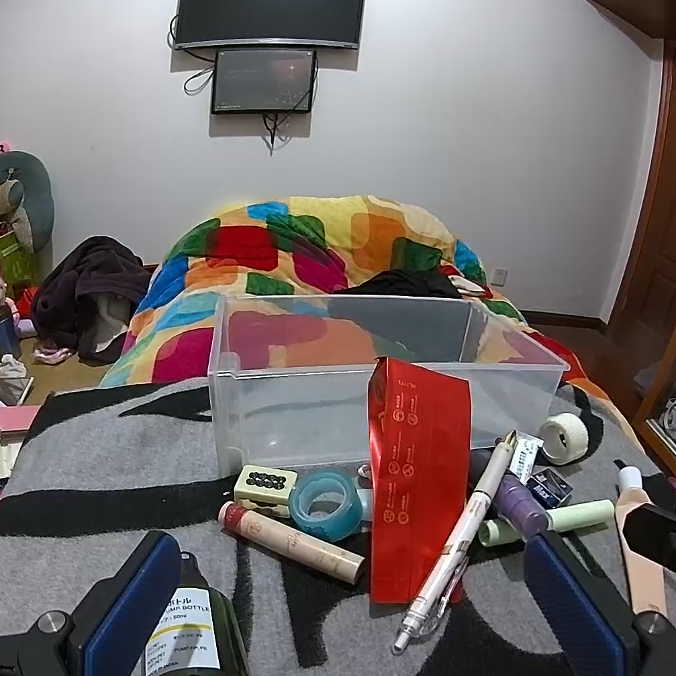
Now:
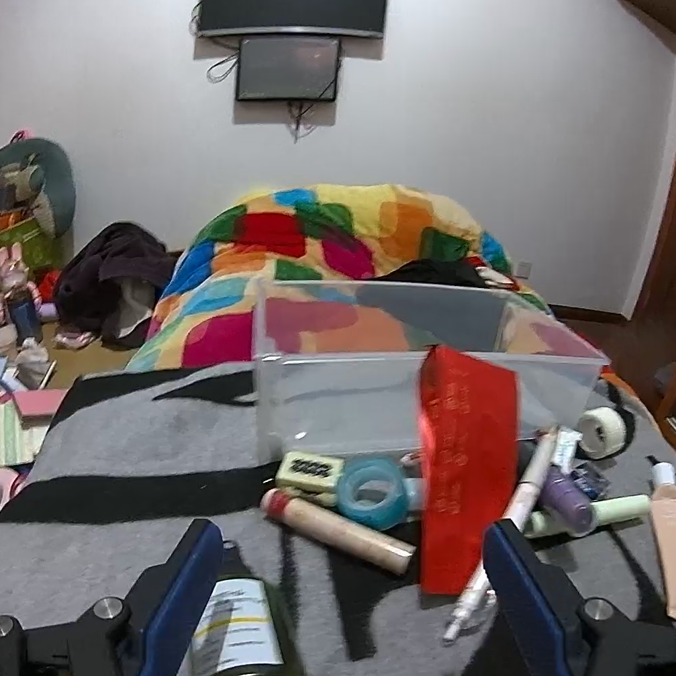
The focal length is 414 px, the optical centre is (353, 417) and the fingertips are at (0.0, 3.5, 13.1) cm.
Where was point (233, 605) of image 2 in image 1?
[180, 612]
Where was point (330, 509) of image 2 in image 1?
[284, 520]
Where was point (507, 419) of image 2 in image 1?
[460, 429]
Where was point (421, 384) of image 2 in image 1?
[370, 397]
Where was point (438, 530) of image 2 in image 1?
[386, 541]
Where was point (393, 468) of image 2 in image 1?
[346, 480]
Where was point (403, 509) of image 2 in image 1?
[357, 519]
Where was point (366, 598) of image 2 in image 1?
[318, 607]
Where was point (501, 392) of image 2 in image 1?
[453, 402]
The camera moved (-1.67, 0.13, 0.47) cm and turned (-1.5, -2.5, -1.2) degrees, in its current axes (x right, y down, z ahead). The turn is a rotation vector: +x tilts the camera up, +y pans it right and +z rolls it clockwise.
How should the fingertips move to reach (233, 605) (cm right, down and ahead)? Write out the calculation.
In image 1: (180, 612)
Lens distortion: too large to triangulate
Depth ≈ 12.9 cm
Right of the camera ≈ -4.2 cm
Down from the camera ≈ 6.6 cm
Offset = (right, down, depth) - fingertips = (-4.2, 6.6, 12.9) - (0.0, 3.5, 13.1) = (-4.2, 3.1, -0.2) cm
Between the fingers? no
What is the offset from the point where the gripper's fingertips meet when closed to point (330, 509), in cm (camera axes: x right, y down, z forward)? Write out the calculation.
In image 1: (284, 520)
Lens distortion: small
Corrected for the turn = (284, 520) rotated by (1.5, 2.5, 1.2) degrees = (301, 507)
Parallax in x = 301 - 330 = -29 px
Pixels from centre = 301 - 353 = -52 px
Depth = (focal length × move right - pixels from centre × move ahead) / parallax = (414 × (-1.67) - (-52) × 0.47) / (-29) = (-691.38 - (-24.44)) / (-29) = -666.94 / (-29) = 23.0 cm
Right of the camera = (x - centre x) × depth / focal length = (330 - 353) × 23.0 / 414 = -1.3 cm
Down from the camera = (y - centre y) × depth / focal length = (509 - 417) × 23.0 / 414 = 5.1 cm
Offset = (right, down, depth) - fingertips = (-1.3, 5.1, 23.0) - (0.0, 3.5, 13.1) = (-1.3, 1.6, 9.9) cm
Between the fingers? no
